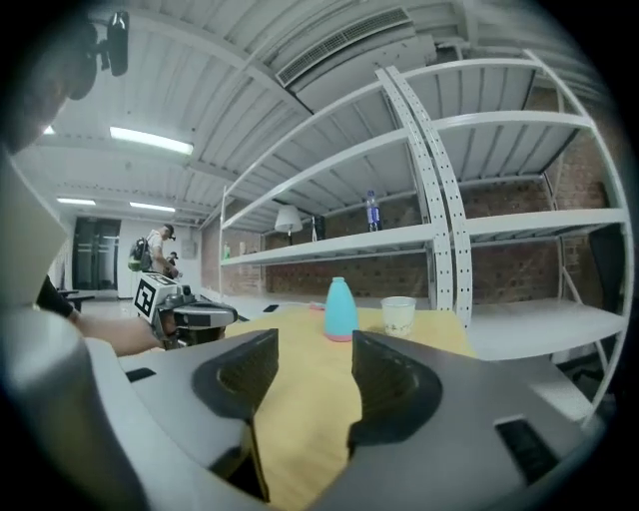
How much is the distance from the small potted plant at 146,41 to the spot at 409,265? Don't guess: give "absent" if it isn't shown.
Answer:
absent
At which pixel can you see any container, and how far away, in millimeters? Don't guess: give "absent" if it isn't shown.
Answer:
341,307, 323 mm
